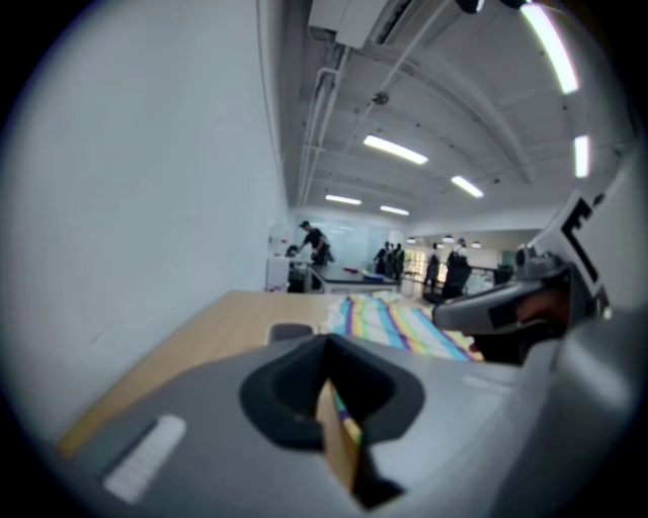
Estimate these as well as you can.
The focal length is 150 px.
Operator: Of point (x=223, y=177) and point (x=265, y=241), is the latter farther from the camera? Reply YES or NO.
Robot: YES
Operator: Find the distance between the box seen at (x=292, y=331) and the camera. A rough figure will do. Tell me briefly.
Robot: It's about 30 centimetres away.
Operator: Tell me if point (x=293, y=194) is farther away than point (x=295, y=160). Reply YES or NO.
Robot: YES
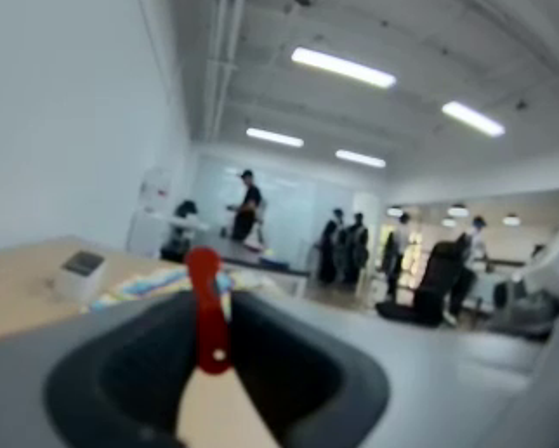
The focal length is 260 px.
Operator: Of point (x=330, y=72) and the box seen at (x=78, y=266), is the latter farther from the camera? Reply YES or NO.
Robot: NO
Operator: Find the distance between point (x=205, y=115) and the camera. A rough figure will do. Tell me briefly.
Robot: It's about 408 centimetres away.
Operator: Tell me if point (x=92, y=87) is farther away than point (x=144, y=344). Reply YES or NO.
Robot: YES
